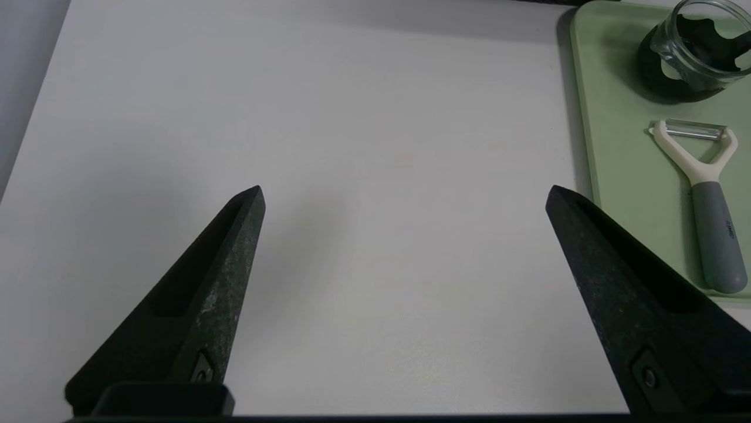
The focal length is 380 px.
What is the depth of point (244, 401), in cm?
23.5
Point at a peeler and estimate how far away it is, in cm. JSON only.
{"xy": [726, 277], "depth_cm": 26.7}
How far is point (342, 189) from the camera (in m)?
0.28
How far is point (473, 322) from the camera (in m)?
0.26
